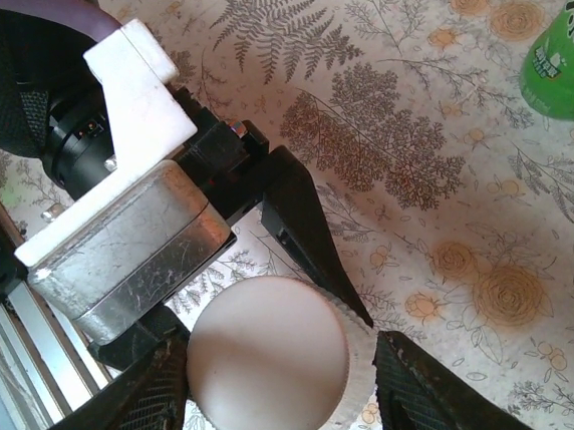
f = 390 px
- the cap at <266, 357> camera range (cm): 9
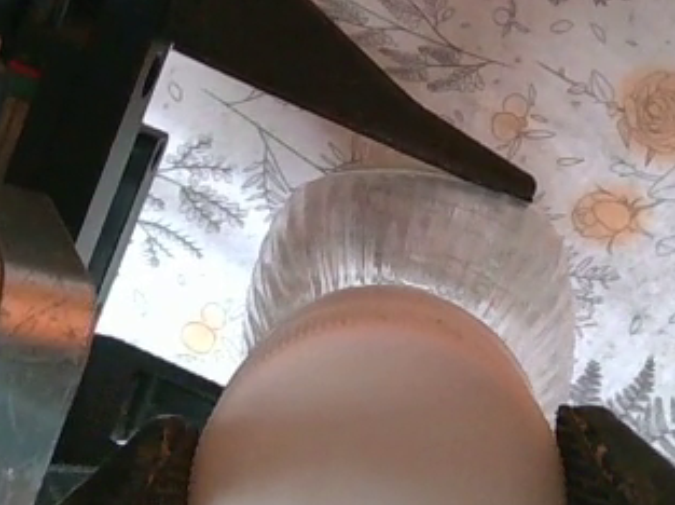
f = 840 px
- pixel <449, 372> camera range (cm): 8
